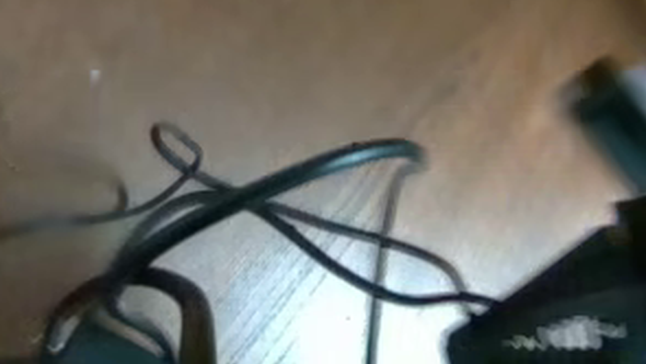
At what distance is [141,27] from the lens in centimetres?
35.3

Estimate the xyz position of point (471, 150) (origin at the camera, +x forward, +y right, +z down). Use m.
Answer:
(0.539, 0.111, -0.024)

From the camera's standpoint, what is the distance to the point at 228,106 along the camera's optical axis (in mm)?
383

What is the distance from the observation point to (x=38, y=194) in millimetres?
301

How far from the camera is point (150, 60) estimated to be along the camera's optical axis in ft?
1.160

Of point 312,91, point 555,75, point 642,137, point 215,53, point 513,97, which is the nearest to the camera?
point 642,137

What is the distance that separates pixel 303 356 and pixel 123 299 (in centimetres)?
11.1

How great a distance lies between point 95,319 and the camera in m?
0.307

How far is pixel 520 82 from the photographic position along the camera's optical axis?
61.0 cm

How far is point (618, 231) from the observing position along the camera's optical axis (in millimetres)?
263

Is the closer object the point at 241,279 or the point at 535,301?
the point at 535,301

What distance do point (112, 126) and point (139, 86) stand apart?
2.7 centimetres

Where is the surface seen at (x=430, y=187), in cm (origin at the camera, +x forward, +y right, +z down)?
(49.3, 7.3, 0.4)

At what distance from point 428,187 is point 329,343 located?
14.2 centimetres

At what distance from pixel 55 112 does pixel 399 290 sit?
23.8 cm

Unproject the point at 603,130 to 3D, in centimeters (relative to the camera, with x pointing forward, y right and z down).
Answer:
(23.3, 9.0, -1.7)

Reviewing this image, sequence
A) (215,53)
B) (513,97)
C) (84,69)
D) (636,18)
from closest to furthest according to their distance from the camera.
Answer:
(84,69) → (215,53) → (513,97) → (636,18)

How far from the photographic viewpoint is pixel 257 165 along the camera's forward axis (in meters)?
0.390

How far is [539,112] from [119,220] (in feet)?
1.372

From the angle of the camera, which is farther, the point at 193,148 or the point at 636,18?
the point at 636,18

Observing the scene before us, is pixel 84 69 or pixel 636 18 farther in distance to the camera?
pixel 636 18

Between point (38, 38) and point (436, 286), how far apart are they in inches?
11.56

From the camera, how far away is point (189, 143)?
0.361 metres
